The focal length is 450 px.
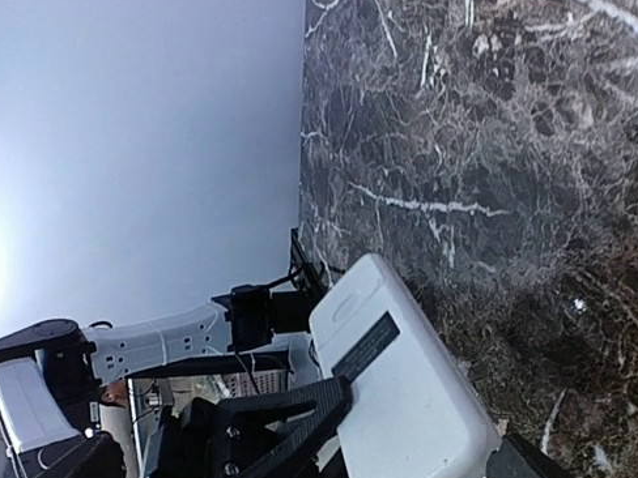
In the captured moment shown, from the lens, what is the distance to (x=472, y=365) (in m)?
0.266

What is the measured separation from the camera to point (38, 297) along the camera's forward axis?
762 mm

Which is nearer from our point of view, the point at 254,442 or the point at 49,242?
the point at 254,442

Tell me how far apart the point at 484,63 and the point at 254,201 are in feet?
1.963

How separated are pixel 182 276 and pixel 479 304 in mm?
665

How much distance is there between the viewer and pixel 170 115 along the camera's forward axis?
0.706 metres

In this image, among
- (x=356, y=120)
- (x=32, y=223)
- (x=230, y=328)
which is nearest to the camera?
(x=356, y=120)

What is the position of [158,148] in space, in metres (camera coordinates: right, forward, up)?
(-0.272, 0.720, 0.155)

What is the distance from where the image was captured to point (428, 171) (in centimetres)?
31.4

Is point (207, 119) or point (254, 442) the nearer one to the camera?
point (254, 442)

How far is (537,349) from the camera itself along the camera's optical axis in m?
0.204

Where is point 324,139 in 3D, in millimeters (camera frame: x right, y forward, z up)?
(8, 584, 132)

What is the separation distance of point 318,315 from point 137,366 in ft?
1.239

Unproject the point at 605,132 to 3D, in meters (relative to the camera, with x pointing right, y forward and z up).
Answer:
(0.118, 0.155, 0.043)

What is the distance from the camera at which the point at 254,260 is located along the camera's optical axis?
0.837 m

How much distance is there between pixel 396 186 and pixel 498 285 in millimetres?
151

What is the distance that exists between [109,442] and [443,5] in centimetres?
30.1

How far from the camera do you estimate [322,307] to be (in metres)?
0.226

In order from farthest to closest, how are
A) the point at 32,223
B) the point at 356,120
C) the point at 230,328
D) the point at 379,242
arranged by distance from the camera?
the point at 32,223 > the point at 230,328 > the point at 356,120 > the point at 379,242

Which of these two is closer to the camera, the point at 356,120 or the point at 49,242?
the point at 356,120

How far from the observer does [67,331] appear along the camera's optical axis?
17.68 inches

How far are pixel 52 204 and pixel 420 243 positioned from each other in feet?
2.203

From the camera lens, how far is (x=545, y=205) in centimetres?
19.7
